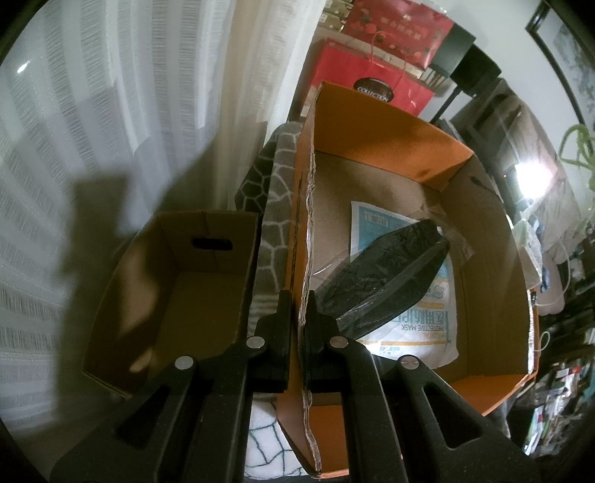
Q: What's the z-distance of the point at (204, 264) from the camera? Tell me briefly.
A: The camera is 43.3 centimetres from the point at (204, 264).
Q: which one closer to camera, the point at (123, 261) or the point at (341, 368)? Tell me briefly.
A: Looks like the point at (341, 368).
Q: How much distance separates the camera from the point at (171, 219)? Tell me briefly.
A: Close to 34.5 centimetres.
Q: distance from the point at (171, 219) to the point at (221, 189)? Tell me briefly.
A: Somewhere around 11.5 centimetres.
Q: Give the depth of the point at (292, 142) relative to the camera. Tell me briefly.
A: Estimated at 27.0 centimetres.
